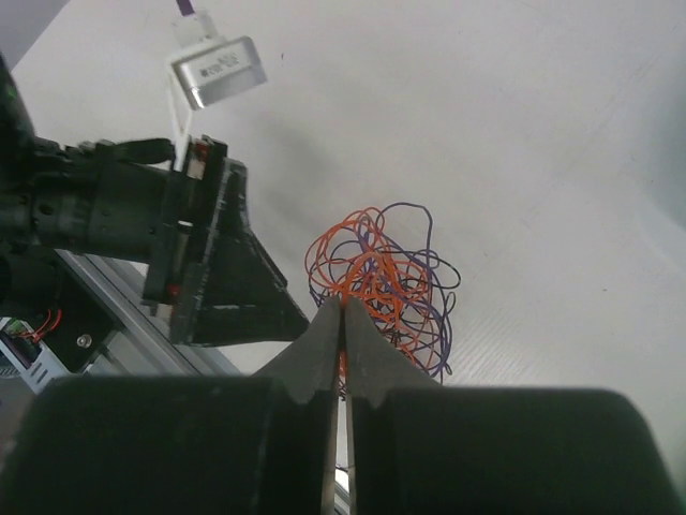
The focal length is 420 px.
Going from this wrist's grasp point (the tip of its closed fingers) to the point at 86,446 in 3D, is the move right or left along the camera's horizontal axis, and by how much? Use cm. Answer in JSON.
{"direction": "left", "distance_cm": 1.8}

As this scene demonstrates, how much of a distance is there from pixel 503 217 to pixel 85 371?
17.29 inches

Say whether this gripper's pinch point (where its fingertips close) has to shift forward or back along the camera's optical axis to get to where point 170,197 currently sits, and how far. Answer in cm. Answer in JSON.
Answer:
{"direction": "forward", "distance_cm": 6.0}

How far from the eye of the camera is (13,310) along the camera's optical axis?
1.293 ft

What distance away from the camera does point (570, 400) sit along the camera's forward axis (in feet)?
0.107

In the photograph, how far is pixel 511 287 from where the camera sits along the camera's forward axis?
36.5 cm

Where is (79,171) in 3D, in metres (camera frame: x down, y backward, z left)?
(-0.044, -0.210, 0.136)

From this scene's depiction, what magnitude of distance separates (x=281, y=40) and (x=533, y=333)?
0.391 m

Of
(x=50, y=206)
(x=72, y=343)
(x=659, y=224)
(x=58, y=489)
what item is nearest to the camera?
(x=58, y=489)

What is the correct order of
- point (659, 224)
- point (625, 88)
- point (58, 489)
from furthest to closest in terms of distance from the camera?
1. point (625, 88)
2. point (659, 224)
3. point (58, 489)

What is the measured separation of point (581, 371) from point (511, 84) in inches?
10.51

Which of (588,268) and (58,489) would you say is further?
(588,268)

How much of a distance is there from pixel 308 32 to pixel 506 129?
234 millimetres

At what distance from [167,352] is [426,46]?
40.1 cm

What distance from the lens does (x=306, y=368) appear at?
8.4 cm

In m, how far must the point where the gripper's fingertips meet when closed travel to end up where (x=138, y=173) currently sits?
0.143

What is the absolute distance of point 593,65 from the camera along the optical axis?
38.4 cm

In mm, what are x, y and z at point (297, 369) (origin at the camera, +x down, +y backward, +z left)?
(23, -84, 10)

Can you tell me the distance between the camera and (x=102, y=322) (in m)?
0.421

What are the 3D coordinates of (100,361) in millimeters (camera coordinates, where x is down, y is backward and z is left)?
(108, -427, 256)

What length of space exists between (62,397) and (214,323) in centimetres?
20.1

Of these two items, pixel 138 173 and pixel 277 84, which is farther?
pixel 277 84

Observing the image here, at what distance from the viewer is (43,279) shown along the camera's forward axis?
41.2cm

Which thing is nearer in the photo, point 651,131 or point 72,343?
point 651,131

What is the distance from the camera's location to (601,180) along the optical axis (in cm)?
36.5

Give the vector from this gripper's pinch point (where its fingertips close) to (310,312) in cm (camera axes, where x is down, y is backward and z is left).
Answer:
(3.5, -24.5, 3.4)

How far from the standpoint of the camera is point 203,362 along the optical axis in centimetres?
40.6
